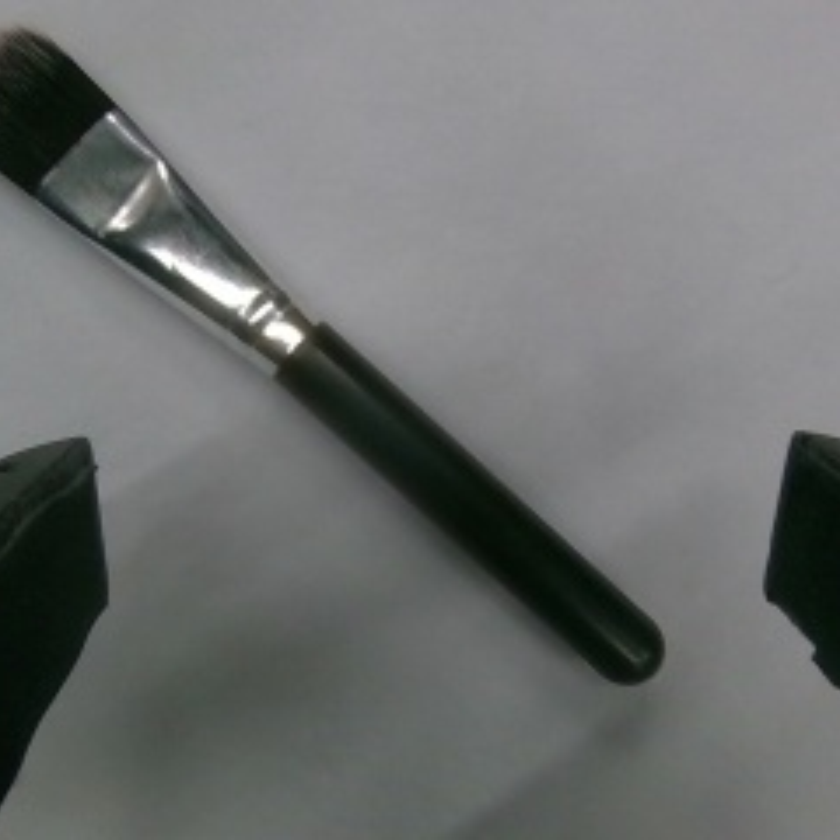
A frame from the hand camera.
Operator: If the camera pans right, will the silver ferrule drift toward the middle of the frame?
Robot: No
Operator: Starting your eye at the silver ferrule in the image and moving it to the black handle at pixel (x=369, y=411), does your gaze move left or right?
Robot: Right
